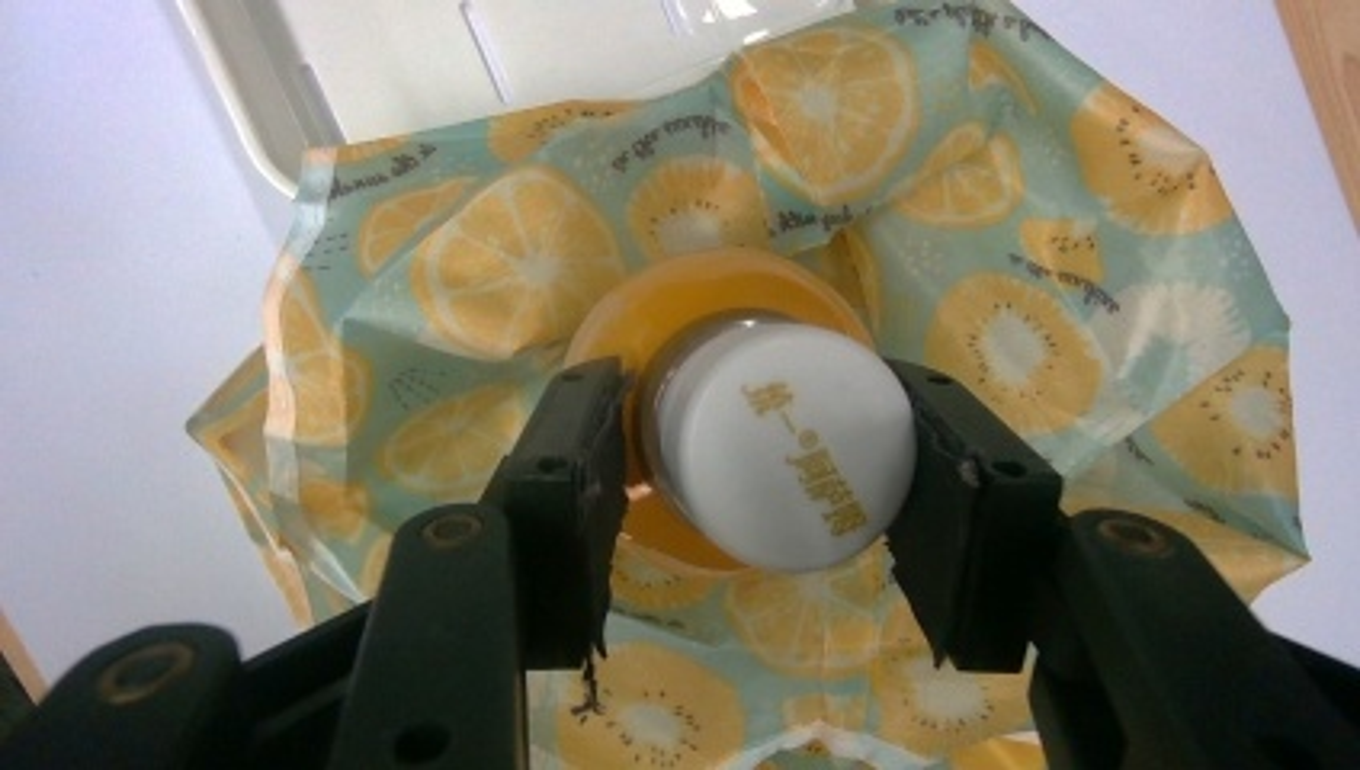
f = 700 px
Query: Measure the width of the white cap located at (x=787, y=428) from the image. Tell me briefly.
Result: About 1.3 in, judging by the image.
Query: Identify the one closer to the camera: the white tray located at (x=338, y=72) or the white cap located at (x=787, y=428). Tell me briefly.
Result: It's the white cap.
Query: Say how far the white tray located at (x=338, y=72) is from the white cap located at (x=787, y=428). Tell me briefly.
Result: ~8.4 in
